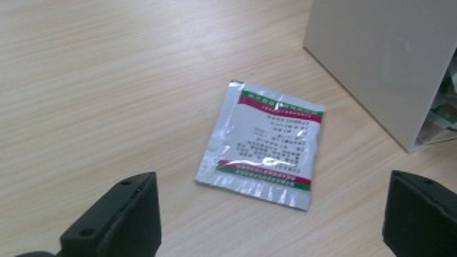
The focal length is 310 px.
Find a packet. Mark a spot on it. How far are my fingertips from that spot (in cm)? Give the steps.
Where the fingertips would meet: at (270, 188), depth ≈ 11.2 cm
Packet: at (258, 160), depth ≈ 19.6 cm
Ahead = object depth - fingertip depth = 19.6 - 11.2 = 8.4 cm
Right of the fingertips ≈ 0.1 cm
Down from the fingertips ≈ -1.2 cm
Total distance = sqrt(ahead^2 + right^2 + down^2) = sqrt(8.4^2 + 0.1^2 + (-1.2)^2) = 8.5 cm
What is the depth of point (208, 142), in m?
0.206
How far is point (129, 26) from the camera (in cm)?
26.0
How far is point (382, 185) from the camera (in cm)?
19.6
